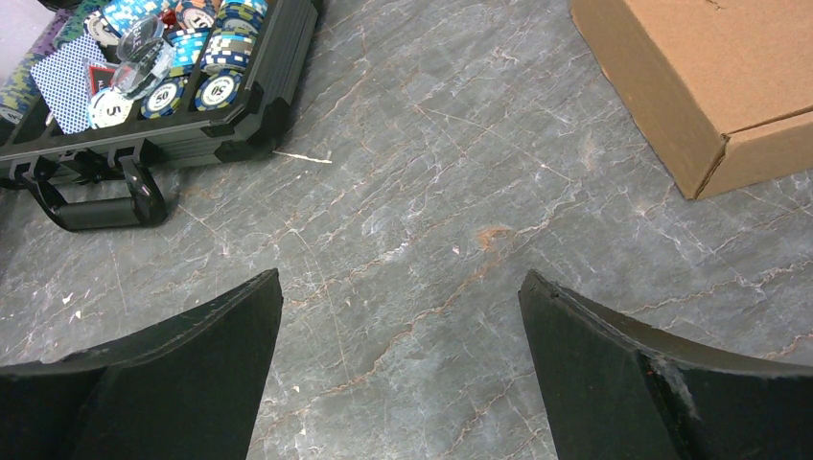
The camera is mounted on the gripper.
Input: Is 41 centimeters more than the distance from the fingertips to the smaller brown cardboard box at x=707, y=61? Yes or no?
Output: Yes
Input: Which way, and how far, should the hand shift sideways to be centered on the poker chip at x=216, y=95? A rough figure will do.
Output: Left 14 centimeters
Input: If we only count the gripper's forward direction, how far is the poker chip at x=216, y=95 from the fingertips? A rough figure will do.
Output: 19 centimeters
